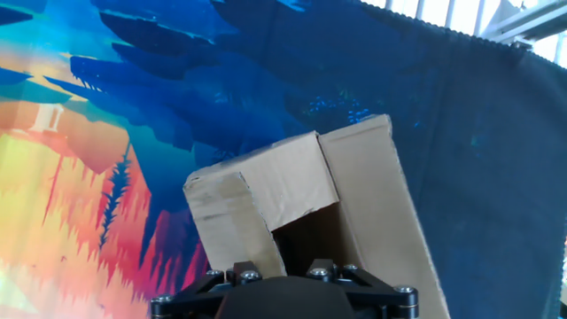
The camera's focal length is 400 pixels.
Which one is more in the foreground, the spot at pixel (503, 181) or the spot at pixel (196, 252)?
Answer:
That's the spot at pixel (196, 252).
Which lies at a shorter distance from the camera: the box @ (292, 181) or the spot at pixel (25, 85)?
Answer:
The box @ (292, 181) is closer.
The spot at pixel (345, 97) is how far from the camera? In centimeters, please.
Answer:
46.2 cm.
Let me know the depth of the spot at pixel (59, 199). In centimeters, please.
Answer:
Approximately 39.9 cm.
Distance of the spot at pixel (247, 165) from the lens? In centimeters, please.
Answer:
Looks like 28.8 cm.
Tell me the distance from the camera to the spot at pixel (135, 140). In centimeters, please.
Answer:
About 41.4 cm.
